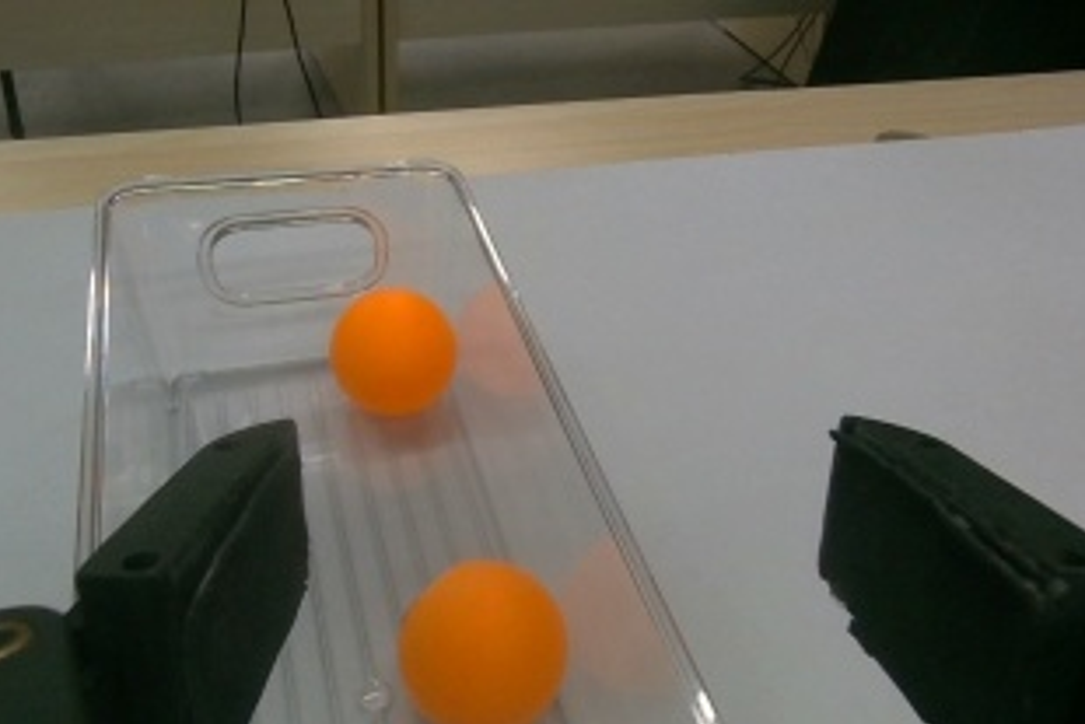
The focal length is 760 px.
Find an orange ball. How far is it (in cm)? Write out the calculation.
Location: (481, 638)
Edge pixels: (400, 648), (565, 648)
Size in the image = 565 − 400 = 165 px
Physical size ≈ 3.8 cm
Depth = focal length × physical size / size in the image = 760 × 3.8 / 165 = 17.5 cm
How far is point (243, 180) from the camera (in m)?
0.210
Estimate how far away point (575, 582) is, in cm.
22.2
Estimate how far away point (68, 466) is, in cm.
23.3
